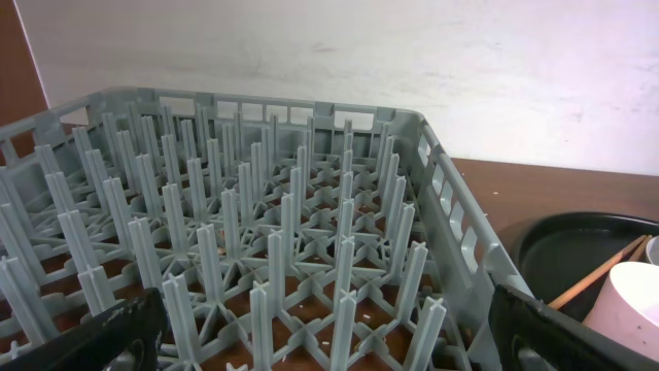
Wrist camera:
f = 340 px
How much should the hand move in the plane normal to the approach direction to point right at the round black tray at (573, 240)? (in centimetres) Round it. 30 centimetres right and 17 centimetres down.
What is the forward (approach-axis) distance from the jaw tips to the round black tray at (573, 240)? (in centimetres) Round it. 27 centimetres.
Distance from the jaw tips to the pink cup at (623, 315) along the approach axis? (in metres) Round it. 0.09 metres.
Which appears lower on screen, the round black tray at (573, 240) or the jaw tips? The jaw tips.
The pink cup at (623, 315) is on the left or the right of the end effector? Right.
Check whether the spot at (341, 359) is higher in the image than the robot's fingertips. No.
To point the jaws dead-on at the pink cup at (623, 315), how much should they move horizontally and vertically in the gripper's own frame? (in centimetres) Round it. 19 centimetres right and 10 centimetres down.
